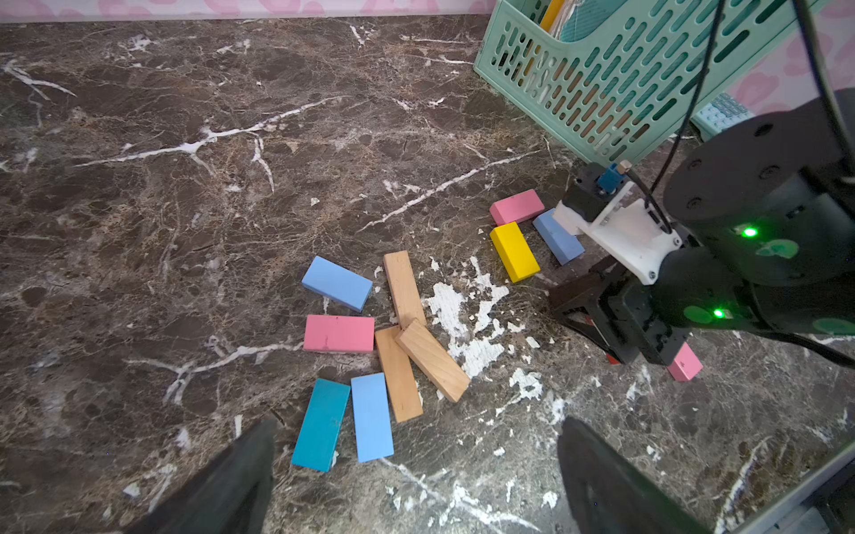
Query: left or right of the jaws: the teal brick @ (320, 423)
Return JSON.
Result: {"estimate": "left"}
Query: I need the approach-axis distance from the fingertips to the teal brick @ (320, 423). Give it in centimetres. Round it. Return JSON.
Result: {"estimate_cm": 10}
